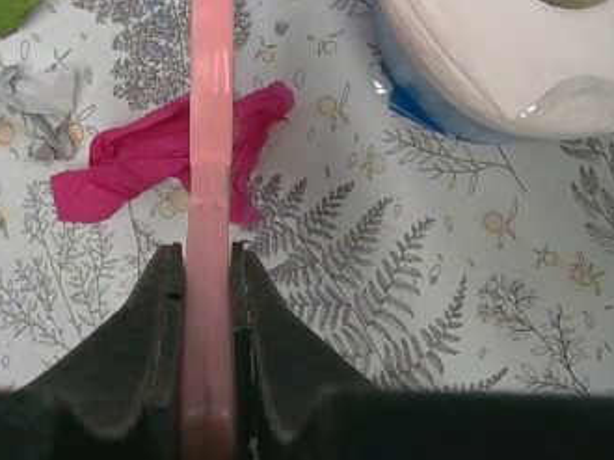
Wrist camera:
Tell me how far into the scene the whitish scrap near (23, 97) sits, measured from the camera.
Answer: 0.320 meters
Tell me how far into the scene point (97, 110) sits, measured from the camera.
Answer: 0.336 meters
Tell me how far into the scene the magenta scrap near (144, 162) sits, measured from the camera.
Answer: 0.320 meters
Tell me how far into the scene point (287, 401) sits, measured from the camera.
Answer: 0.076 meters
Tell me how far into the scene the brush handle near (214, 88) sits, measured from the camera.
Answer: 0.157 meters
